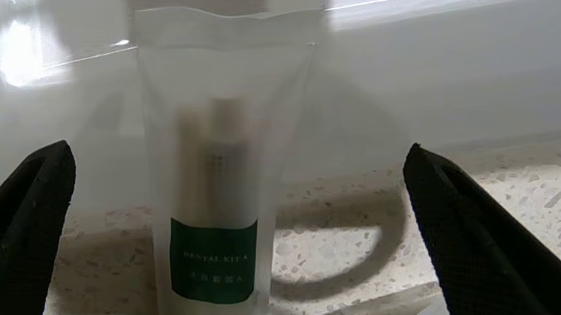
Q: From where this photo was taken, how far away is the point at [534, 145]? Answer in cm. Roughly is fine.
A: 17 centimeters
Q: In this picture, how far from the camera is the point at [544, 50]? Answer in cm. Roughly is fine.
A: 23 centimeters
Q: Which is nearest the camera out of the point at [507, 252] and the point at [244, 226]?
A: The point at [507, 252]
